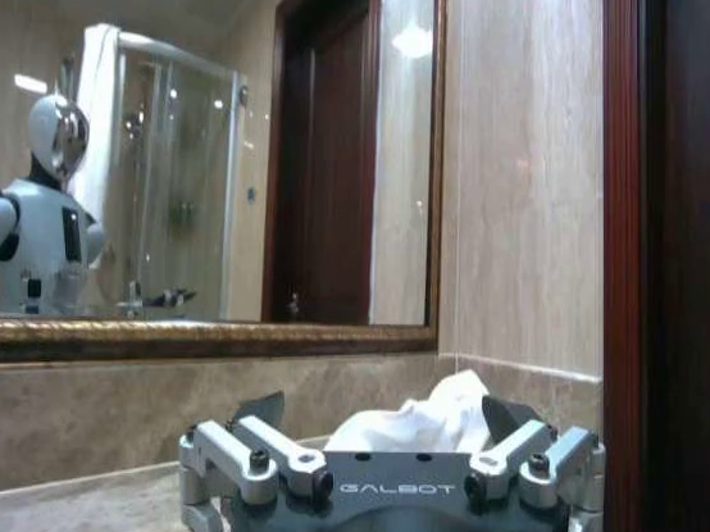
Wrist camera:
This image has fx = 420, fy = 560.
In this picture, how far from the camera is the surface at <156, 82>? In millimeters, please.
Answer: Approximately 2175 millimeters.
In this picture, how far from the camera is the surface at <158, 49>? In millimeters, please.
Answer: Approximately 2093 millimeters.
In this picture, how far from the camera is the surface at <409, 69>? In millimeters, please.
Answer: Approximately 1341 millimeters.
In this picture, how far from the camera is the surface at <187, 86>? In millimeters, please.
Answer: Approximately 2260 millimeters.
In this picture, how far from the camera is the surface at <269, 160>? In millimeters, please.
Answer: Approximately 1969 millimeters.
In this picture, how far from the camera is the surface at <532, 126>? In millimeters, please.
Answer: Approximately 999 millimeters.
